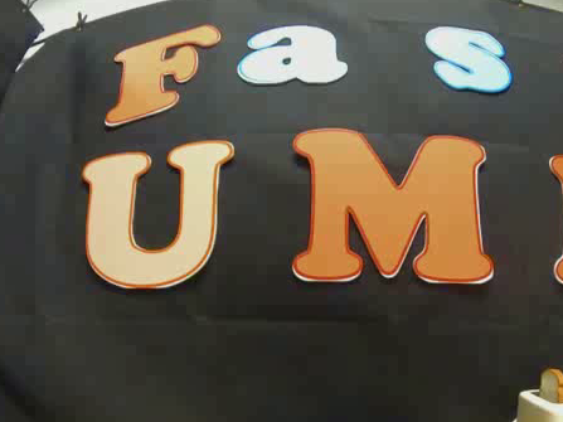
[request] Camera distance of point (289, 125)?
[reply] 30.9 inches
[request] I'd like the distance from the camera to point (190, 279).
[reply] 26.8 inches
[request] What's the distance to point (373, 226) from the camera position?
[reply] 27.2 inches
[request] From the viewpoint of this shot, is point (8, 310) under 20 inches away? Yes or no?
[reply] No
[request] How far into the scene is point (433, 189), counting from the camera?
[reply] 28.2 inches
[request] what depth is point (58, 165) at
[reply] 31.9 inches
